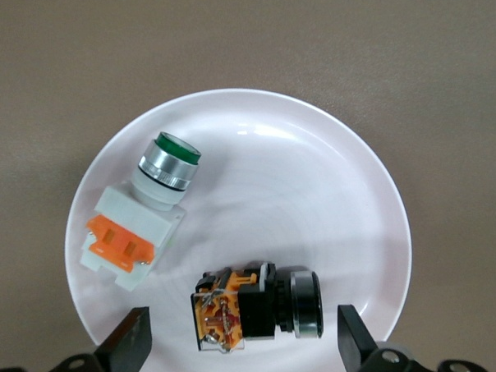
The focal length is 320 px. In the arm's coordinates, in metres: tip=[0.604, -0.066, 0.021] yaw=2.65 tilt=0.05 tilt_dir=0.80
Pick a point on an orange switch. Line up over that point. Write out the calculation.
Orange switch: at (255, 306)
Where the gripper would land: (243, 311)
Gap right in the picture ≈ 0.007 m
Gap up in the picture ≈ 0.004 m
Picture right, in the arm's axes = (cos(yaw), sin(yaw)) = (cos(2.65), sin(2.65)) = (-0.882, 0.472)
Picture up, in the arm's axes = (-sin(yaw), cos(yaw)) = (-0.472, -0.882)
Move = gap right × picture right + gap up × picture up = 0.007 × (-0.882, 0.472) + 0.004 × (-0.472, -0.882) = (-0.008, 0.000) m
New position = tip + move = (0.604, -0.066) + (-0.008, 0.000) = (0.596, -0.066) m
Distance to move = √((-0.008)² + 0.000²) = 0.008 m
Lined up before moving (within 0.02 m)? 0.008 < 0.02, so yes
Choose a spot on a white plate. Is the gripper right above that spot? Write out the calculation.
White plate: at (345, 187)
Where the gripper would land: (243, 311)
Gap right in the picture ≈ 0.056 m
Gap up in the picture ≈ 0.062 m
Picture right, in the arm's axes = (cos(yaw), sin(yaw)) = (cos(2.65), sin(2.65)) = (-0.882, 0.472)
Picture up, in the arm's axes = (-sin(yaw), cos(yaw)) = (-0.472, -0.882)
Move = gap right × picture right + gap up × picture up = 0.056 × (-0.882, 0.472) + 0.062 × (-0.472, -0.882) = (-0.079, -0.028) m
New position = tip + move = (0.604, -0.066) + (-0.079, -0.028) = (0.525, -0.094) m
Distance to move = √((-0.079)² + (-0.028)²) = 0.084 m
Lined up (within 0.02 m)? 0.084 ≥ 0.02, so no
